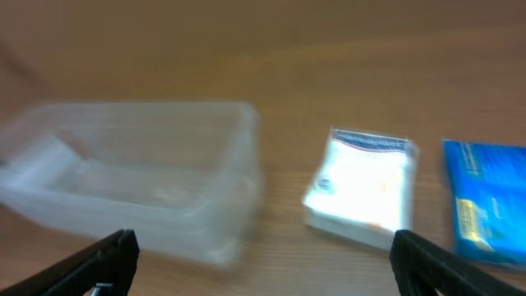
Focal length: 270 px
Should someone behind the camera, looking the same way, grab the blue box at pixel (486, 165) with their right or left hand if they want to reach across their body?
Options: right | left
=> left
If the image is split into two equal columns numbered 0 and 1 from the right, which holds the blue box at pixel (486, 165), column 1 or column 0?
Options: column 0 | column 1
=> column 0
